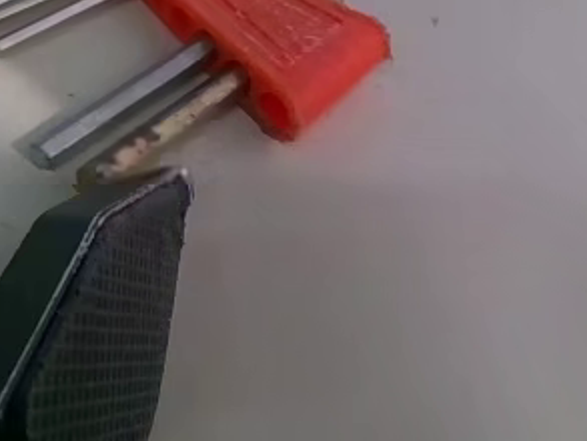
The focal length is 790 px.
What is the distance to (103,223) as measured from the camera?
78mm

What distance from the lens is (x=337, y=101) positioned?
5.57 inches

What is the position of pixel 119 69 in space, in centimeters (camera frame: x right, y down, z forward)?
(-2.9, -2.6, 13.4)

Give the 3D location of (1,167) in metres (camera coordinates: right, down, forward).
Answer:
(-0.042, -0.008, 0.116)

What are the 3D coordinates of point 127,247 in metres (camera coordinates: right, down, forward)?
(-0.016, 0.003, 0.081)

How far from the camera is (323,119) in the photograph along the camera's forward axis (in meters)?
0.139

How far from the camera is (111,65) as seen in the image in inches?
5.28

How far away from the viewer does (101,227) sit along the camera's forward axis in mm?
77

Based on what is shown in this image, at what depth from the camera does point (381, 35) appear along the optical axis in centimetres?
14.7

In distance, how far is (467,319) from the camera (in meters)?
0.124

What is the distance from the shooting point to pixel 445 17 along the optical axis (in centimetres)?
17.0

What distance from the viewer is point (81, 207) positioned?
0.080 meters
